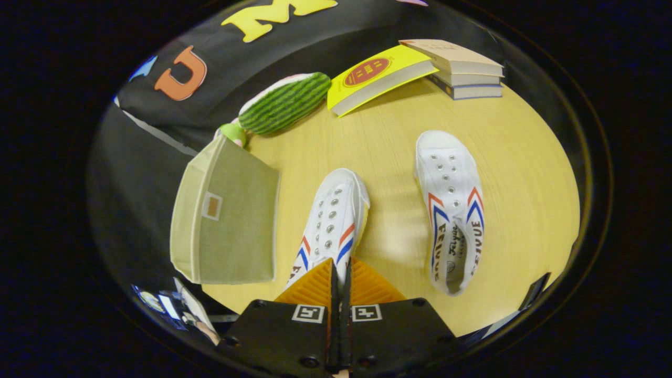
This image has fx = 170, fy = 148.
Operator: If I'm looking through this camera, how far away is the spot at (352, 151), in inches?
Robot: 12.5
Operator: Is it the case that the spot at (218, 142) lies farther from the camera than the spot at (436, 95)?
Robot: no
Operator: Camera distance of the spot at (331, 164), in inches?
Robot: 12.8
Operator: What's the camera depth reading for the spot at (276, 193), in inches?
Robot: 13.6
Operator: How far is the spot at (218, 142) to the spot at (352, 151), in inches?
Robot: 9.9
Operator: How far off is the spot at (390, 88) from whoever took this picture, in inches?
Robot: 11.3
Operator: How far apart, point to point, are the spot at (274, 121) and the spot at (436, 95), in inches?
Robot: 16.5
Operator: How far does the spot at (274, 121) lie from the point of view of this shot, in inches?
Robot: 15.3
